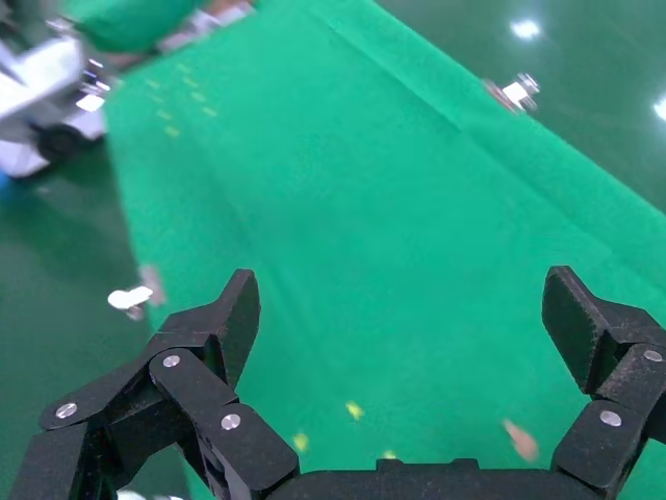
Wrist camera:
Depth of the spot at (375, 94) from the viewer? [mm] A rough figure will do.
682 mm
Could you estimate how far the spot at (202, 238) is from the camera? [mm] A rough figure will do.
642 mm
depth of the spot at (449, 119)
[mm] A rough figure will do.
604 mm
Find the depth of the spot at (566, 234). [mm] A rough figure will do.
461 mm
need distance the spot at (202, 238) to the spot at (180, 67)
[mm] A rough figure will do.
462 mm
